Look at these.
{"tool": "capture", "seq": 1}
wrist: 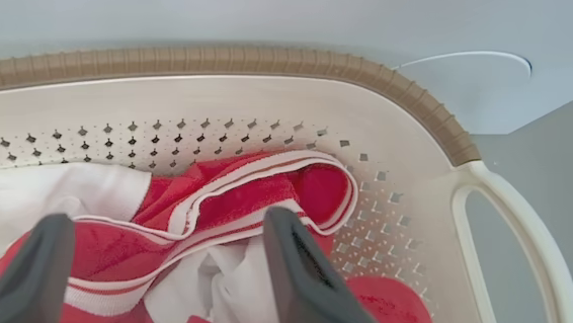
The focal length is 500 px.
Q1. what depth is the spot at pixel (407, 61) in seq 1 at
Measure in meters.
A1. 0.25 m

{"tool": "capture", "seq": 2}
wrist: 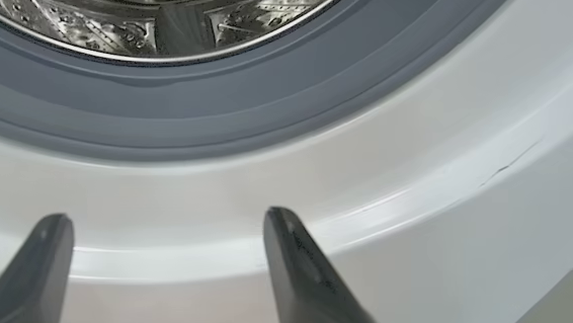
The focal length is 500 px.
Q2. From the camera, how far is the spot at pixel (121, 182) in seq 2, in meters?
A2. 0.24 m

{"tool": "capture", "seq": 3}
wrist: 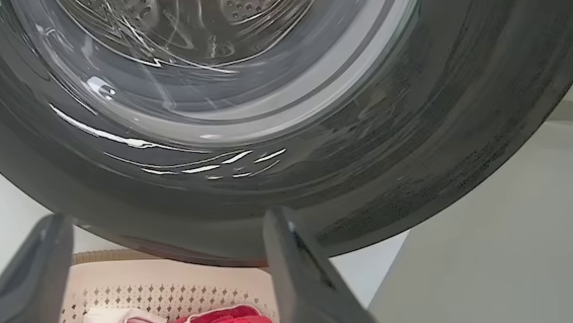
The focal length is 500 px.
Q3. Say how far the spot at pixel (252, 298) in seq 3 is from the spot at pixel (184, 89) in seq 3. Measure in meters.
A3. 0.25 m

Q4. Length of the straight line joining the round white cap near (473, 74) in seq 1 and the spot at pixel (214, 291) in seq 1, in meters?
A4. 0.18 m

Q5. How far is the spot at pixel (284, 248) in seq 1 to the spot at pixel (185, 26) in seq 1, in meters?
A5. 0.13 m

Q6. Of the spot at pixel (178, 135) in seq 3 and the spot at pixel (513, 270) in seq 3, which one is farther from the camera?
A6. The spot at pixel (513, 270) in seq 3

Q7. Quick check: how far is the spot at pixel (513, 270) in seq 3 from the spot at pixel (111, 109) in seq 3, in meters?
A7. 0.70 m

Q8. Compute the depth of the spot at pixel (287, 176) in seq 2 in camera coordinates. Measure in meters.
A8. 0.26 m

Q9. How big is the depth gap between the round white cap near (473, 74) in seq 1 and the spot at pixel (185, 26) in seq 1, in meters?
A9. 0.09 m

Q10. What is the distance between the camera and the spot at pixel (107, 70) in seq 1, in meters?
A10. 0.19 m

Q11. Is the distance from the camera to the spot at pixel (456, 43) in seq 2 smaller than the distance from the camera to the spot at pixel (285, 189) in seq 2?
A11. Yes

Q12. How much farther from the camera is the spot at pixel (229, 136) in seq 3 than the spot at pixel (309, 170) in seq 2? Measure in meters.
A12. 0.16 m

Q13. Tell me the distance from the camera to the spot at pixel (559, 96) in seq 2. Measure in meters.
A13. 0.25 m

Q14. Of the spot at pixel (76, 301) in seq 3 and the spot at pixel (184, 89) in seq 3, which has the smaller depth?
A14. The spot at pixel (184, 89) in seq 3

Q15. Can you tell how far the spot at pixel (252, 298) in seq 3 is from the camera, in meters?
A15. 0.55 m

